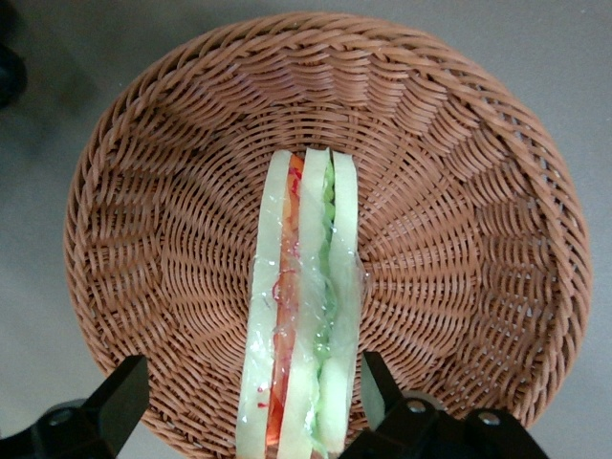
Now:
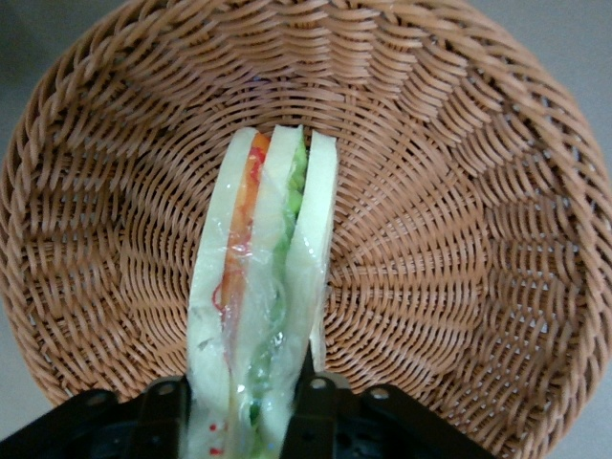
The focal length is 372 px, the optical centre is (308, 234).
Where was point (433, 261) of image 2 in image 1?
[430, 256]
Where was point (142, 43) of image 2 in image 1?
[180, 85]
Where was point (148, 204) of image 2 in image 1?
[184, 213]
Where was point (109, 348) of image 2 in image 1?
[154, 337]
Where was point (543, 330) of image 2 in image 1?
[528, 314]
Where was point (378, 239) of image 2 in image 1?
[381, 238]
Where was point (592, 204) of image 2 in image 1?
[560, 204]
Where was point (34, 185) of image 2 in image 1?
[95, 202]
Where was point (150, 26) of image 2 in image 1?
[186, 72]
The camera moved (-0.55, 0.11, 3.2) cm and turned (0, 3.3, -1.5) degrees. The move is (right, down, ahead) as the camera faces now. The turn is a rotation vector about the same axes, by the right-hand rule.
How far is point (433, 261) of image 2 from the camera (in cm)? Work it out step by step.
In image 1: (430, 256)
Lens distortion: small
With the camera's turn undone = (430, 256) rotated by (0, -3.3, 1.5) degrees = (406, 258)
Shift in x = 406 - 433 = -27 px
Pixels from centre = 406 - 308 = 98 px
Depth = (focal length * move right - pixels from centre * move ahead) / shift = (372 * (-0.55) - 98 * 3.2) / (-27) = (-204.6 - 313.6) / (-27) = -518.2 / (-27) = 19.2 cm
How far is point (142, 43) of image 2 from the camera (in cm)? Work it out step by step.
In image 1: (180, 85)
Lens distortion: small
With the camera's turn undone = (180, 85) rotated by (0, -3.3, 1.5) degrees = (160, 78)
Shift in y = 78 - 43 = 35 px
Pixels from centre = 78 - 234 = -156 px
Depth = (focal length * move down - pixels from centre * move ahead) / shift = (372 * 0.11 - (-156) * 3.2) / 35 = (40.92 - (-499.2)) / 35 = 540.12 / 35 = 15.4 cm
